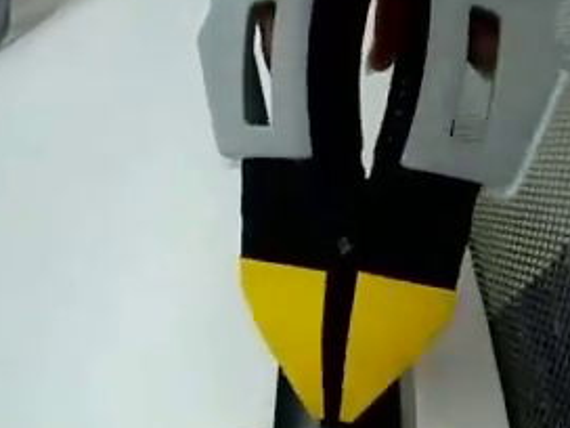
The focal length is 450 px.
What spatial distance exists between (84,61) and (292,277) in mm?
337

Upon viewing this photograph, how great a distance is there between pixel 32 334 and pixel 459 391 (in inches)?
6.65

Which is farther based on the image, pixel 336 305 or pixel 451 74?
pixel 336 305

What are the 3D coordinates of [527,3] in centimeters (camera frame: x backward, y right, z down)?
(-6.3, 4.1, -3.8)

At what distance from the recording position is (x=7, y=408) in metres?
0.138

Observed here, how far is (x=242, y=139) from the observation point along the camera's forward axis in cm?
9.2

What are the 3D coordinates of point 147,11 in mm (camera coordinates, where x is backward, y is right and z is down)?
(-413, -148, -208)

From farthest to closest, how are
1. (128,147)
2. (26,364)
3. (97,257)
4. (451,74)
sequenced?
(128,147) > (97,257) > (26,364) > (451,74)

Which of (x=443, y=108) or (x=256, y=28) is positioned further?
(x=256, y=28)

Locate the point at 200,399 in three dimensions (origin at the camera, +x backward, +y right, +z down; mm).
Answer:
(-140, -30, 62)

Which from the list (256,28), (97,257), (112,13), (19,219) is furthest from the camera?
(112,13)

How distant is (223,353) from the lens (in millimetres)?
152

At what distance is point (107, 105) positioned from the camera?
0.920 feet

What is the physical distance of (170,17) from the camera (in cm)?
38.9

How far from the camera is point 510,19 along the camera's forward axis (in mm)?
65

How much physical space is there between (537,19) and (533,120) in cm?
1.9

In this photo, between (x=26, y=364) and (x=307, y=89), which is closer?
(x=307, y=89)

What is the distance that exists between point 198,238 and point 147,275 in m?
0.028

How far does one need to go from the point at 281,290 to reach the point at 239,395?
0.064 metres

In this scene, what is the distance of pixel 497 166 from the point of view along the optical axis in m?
0.075

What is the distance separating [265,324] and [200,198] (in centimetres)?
11.8

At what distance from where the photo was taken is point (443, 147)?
0.076 m

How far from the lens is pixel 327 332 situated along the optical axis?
0.097 metres
